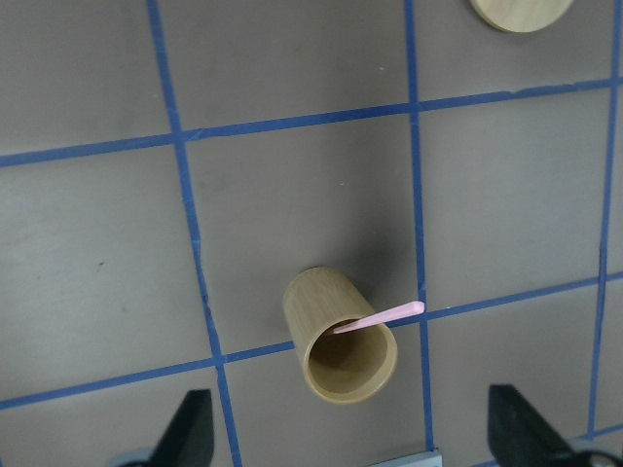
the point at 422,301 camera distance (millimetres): 522
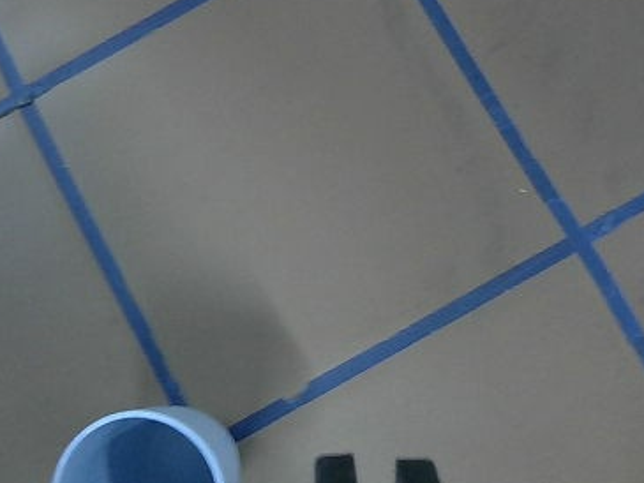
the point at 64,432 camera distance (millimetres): 477
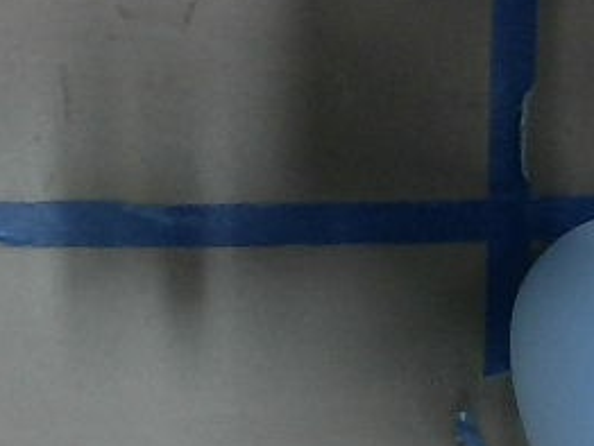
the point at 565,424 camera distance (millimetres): 177
